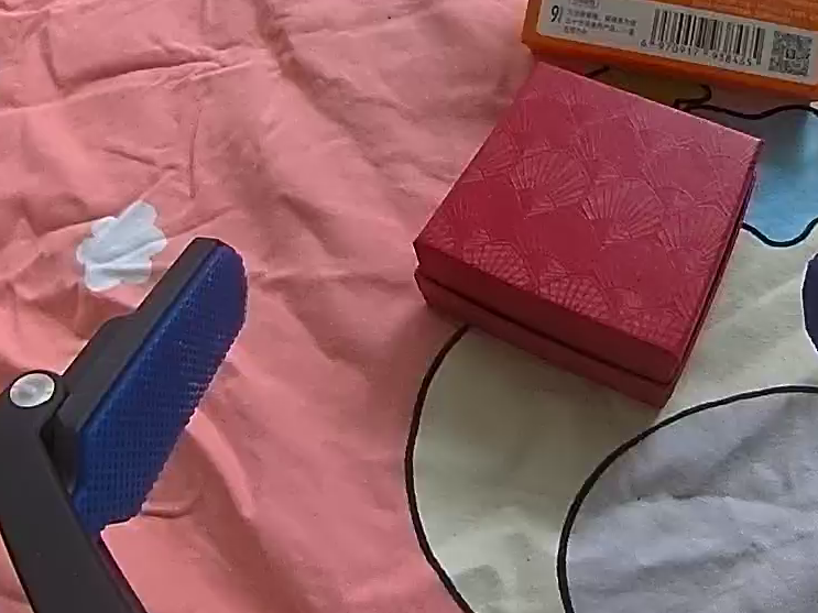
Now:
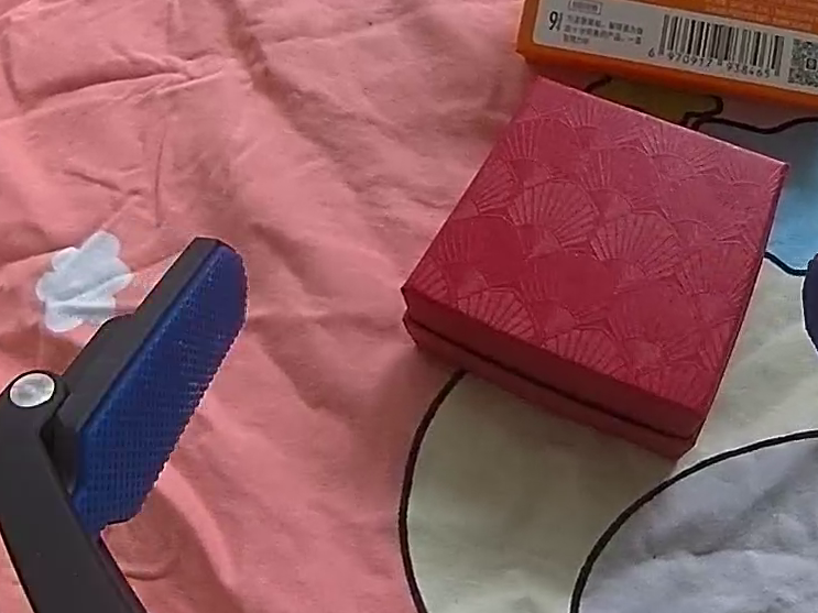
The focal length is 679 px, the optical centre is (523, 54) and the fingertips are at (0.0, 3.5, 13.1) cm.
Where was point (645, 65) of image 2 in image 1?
[638, 54]
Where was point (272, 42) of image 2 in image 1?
[298, 34]
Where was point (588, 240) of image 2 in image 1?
[579, 202]
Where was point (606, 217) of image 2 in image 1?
[596, 183]
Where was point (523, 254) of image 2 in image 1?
[521, 214]
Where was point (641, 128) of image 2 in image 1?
[631, 107]
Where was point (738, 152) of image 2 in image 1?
[717, 129]
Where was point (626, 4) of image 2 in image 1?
out of view
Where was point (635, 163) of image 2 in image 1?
[624, 137]
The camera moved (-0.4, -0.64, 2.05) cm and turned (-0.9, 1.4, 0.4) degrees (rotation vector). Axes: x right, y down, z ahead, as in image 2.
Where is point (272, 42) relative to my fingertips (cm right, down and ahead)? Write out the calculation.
Same point in image 1: (298, 34)
Lens distortion: small
Without the rotation = (298, 34) rotated by (0.9, -1.4, -0.4) degrees = (279, 25)
Parallax in y = 25 - 42 = -17 px
Pixels from centre = 25 - 54 = -29 px
Depth = (focal length * move down - pixels from centre * move ahead) / parallax = (679 * (-0.64) - (-29) * 2.05) / (-17) = (-434.56 - (-59.45)) / (-17) = -375.11 / (-17) = 22.1 cm
Right of the camera ≈ -8.6 cm
Down from the camera ≈ -0.4 cm
Offset = (right, down, depth) - fingertips = (-8.6, -0.4, 22.1) - (0.0, 3.5, 13.1) = (-8.6, -3.9, 9.0) cm
Is that point where the fingertips would close? no
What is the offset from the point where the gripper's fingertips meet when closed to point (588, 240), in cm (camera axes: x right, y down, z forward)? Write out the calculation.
Same point in image 1: (579, 202)
Lens distortion: small
Without the rotation = (579, 202) rotated by (0.9, -1.4, -0.4) degrees = (563, 190)
Parallax in y = 190 - 240 = -50 px
Pixels from centre = 190 - 54 = 136 px
Depth = (focal length * move down - pixels from centre * move ahead) / parallax = (679 * (-0.64) - 136 * 2.05) / (-50) = (-434.56 - 278.8) / (-50) = -713.36 / (-50) = 14.3 cm
Right of the camera = (x - centre x) * depth / focal length = (588 - 523) * 14.3 / 679 = 1.4 cm
Down from the camera = (y - centre y) * depth / focal length = (240 - 54) * 14.3 / 679 = 3.9 cm
Offset = (right, down, depth) - fingertips = (1.4, 3.9, 14.3) - (0.0, 3.5, 13.1) = (1.4, 0.4, 1.2) cm
Is that point where the fingertips would close? maybe
